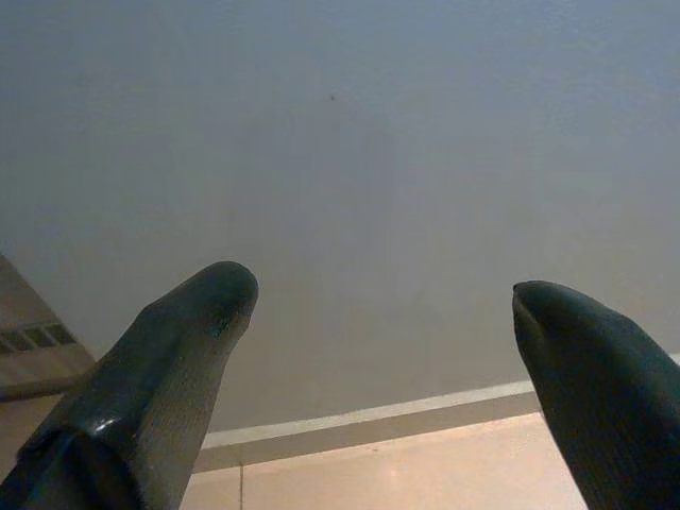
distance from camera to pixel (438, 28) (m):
0.30
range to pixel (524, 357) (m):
0.10
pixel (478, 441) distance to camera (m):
0.77
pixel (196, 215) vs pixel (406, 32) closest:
pixel (406, 32)
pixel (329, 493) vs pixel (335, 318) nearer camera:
pixel (335, 318)
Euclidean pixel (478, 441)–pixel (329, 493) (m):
0.28
